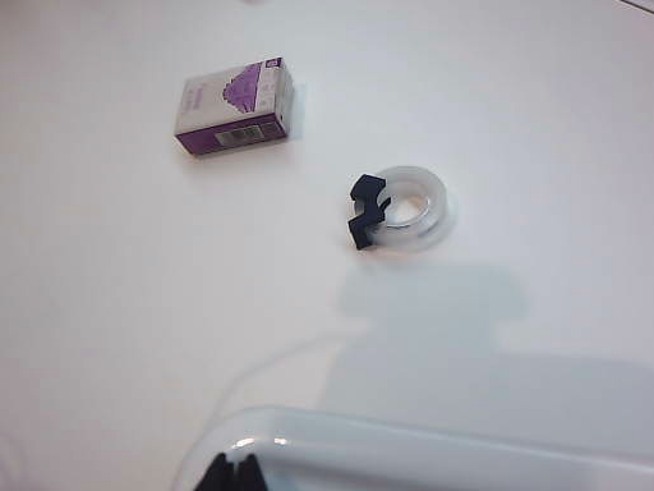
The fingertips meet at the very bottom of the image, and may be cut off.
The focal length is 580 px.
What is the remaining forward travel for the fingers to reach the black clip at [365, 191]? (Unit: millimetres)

228 millimetres in the pointing direction.

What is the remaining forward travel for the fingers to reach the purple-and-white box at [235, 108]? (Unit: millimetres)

313 millimetres in the pointing direction.

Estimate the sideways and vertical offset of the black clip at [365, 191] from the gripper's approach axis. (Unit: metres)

The alignment correction needed for the black clip at [365, 191] in gripper coordinates is 0.045 metres to the right and 0.055 metres down.

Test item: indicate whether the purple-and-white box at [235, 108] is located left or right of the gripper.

I'd say left.

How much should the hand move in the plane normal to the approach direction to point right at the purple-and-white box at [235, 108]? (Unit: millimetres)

Shift 35 millimetres to the left and 36 millimetres down.

